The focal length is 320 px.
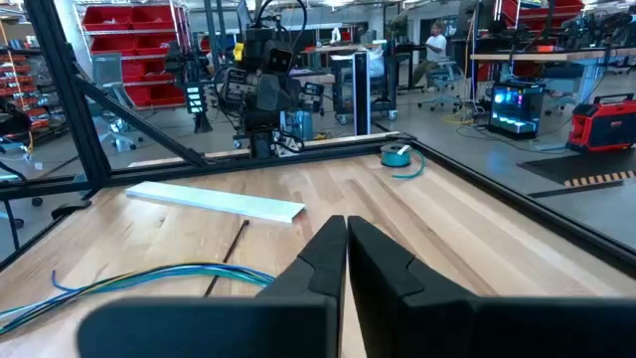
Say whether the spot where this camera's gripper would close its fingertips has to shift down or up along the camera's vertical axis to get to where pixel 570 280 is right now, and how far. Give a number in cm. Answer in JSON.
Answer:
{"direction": "down", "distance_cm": 8.2}

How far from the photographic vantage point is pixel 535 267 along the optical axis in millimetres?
342

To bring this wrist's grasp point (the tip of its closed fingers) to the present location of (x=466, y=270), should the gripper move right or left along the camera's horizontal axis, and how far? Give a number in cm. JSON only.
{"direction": "right", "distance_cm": 15.2}

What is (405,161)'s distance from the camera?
679mm

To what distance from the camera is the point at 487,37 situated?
330.4 cm

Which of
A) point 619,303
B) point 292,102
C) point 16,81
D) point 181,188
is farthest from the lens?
point 16,81

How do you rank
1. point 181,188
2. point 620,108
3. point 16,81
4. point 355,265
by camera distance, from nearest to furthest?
point 355,265 → point 181,188 → point 620,108 → point 16,81

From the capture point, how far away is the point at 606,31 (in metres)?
2.485

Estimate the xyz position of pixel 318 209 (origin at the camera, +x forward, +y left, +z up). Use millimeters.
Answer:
(520, -3, -47)

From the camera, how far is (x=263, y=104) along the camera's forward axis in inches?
21.86

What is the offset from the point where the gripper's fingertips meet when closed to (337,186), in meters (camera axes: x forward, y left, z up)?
(0.490, -0.028, 0.006)

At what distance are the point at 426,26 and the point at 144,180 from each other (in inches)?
158.77

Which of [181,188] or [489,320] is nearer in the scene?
[489,320]

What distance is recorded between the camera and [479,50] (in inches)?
134.38

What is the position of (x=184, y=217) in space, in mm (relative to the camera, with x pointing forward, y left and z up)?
(531, 218, -62)

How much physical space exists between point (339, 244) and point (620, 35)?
351.1cm

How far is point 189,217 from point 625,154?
10.495 ft

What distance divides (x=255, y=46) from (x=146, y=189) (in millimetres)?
356

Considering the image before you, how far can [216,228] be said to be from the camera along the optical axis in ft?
1.599

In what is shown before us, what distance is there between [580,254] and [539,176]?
7.196 ft

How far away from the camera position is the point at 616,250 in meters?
0.346

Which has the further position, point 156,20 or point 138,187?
point 156,20

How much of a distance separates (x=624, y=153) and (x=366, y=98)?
209.2cm

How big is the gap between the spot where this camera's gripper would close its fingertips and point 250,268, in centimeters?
30.5

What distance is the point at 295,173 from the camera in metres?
0.681

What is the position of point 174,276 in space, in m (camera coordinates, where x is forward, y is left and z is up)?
(0.383, 0.170, -0.116)

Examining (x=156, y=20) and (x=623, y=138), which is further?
(x=156, y=20)
